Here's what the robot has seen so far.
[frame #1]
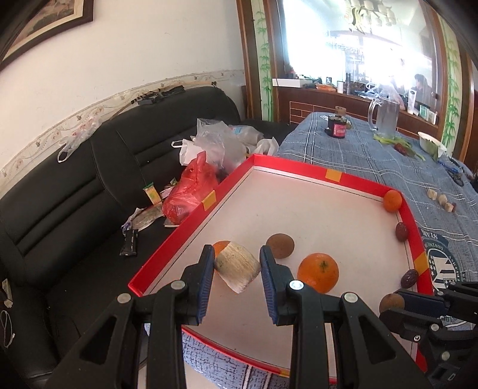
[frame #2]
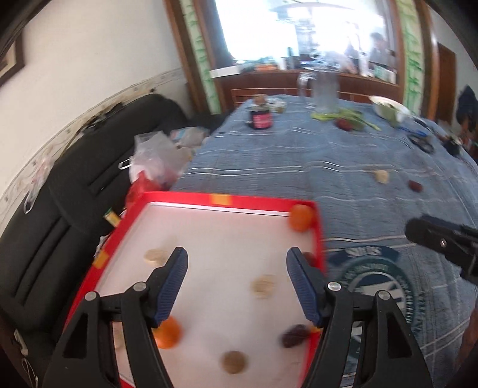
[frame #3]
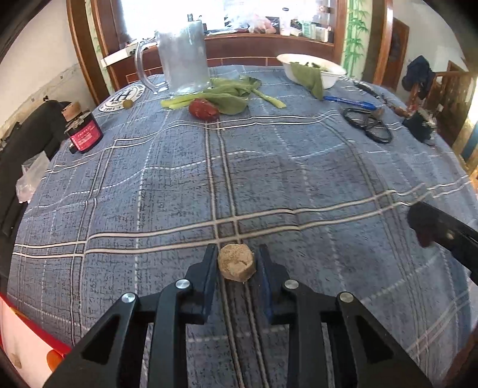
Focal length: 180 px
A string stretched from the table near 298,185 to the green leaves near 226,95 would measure 170 mm.
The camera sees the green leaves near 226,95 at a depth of 231 mm.
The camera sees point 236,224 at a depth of 140 mm.
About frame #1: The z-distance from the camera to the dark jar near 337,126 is 427 mm.
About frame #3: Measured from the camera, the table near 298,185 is 158 mm away.
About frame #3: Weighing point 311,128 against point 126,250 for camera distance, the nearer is point 126,250.
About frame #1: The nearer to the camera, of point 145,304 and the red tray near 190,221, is point 145,304.
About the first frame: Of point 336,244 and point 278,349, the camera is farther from point 336,244.
